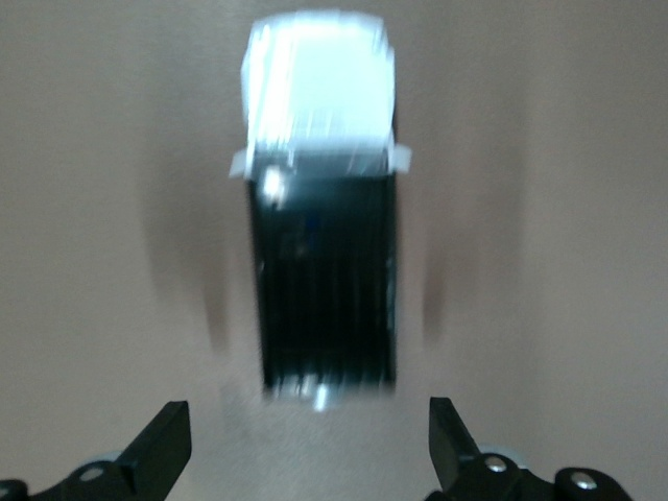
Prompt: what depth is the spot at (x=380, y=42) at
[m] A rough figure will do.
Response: approximately 0.15 m

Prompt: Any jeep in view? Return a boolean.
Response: true

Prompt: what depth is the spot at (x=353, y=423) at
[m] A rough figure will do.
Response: approximately 0.18 m

